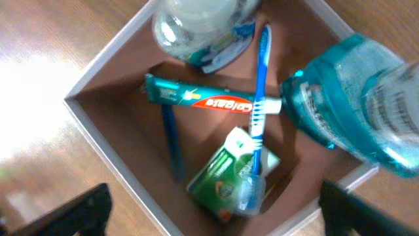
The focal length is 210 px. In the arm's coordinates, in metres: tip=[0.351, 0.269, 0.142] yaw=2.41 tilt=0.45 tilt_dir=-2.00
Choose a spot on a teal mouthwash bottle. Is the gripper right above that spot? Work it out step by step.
Teal mouthwash bottle: at (354, 98)
Going straight down, the gripper lands at: (224, 150)
Error right in the image ~ 0.067 m
Error up in the image ~ 0.044 m
Image right, in the arm's axes = (cos(yaw), sin(yaw)) = (cos(2.41), sin(2.41)) = (-0.744, 0.668)
Image up, in the arm's axes = (-sin(yaw), cos(yaw)) = (-0.668, -0.744)
Move = error right * image right + error up * image up = 0.067 * (-0.744, 0.668) + 0.044 * (-0.668, -0.744) = (-0.079, 0.012) m
Target = tip + move = (0.351, 0.269) + (-0.079, 0.012) = (0.272, 0.281) m
Length of the move = sqrt((-0.079)**2 + 0.012**2) = 0.080 m
Lined up (within 0.02 m)? 0.080 >= 0.02, so no
